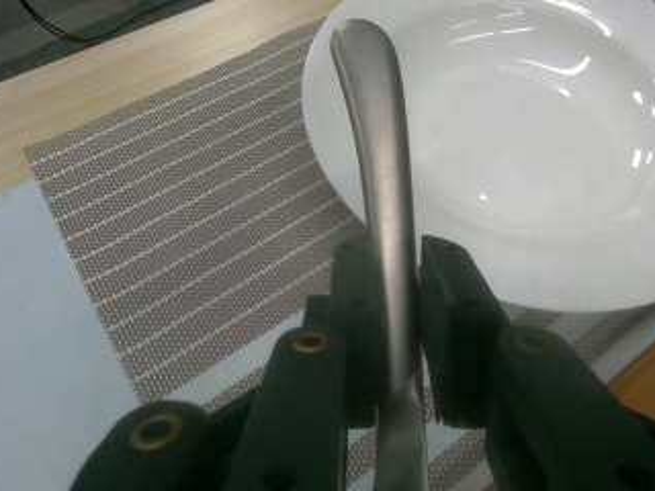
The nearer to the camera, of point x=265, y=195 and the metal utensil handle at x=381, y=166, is the metal utensil handle at x=381, y=166.
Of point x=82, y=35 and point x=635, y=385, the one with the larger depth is point x=82, y=35.
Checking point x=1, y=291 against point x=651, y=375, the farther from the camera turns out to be point x=1, y=291.
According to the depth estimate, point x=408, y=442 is 9 cm from the camera.
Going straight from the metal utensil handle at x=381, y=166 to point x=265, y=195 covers 13 cm.
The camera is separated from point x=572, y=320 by 19 cm.
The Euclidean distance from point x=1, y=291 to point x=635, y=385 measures 27 cm.
